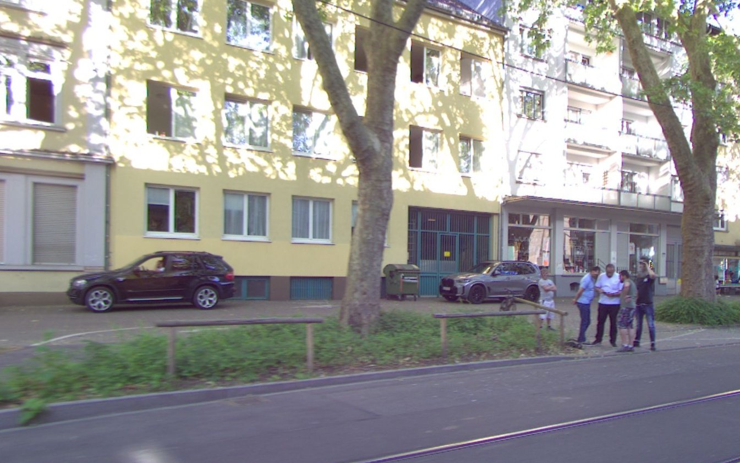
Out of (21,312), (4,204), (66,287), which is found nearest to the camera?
(21,312)

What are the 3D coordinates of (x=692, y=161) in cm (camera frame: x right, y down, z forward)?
(976, -206, 1605)

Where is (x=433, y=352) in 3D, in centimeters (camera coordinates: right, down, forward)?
(111, 204, 934)

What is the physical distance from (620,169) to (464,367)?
27.9m

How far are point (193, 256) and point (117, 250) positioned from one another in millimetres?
2517

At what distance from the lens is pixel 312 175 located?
21.9 metres

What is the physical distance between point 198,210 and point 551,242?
686 inches

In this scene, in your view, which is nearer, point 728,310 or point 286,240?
point 728,310

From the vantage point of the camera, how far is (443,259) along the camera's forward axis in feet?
82.2

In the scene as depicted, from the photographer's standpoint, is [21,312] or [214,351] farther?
[21,312]

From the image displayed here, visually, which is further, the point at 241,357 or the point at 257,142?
the point at 257,142

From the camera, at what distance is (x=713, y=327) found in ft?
47.2

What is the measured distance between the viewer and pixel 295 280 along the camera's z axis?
21.6 metres

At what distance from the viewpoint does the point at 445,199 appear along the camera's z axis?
24.7 m

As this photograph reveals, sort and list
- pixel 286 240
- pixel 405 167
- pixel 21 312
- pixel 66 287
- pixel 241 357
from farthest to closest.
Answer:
1. pixel 405 167
2. pixel 286 240
3. pixel 66 287
4. pixel 21 312
5. pixel 241 357

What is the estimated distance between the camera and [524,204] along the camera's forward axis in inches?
1066

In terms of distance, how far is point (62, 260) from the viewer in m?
18.2

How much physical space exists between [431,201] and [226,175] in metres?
8.98

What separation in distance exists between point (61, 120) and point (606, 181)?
2593 cm

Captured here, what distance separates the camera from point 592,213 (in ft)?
95.7

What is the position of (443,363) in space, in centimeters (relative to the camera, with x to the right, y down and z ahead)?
(120, 207, 874)

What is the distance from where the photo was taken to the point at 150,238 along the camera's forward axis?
1913 cm

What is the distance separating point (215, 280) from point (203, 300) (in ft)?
2.36
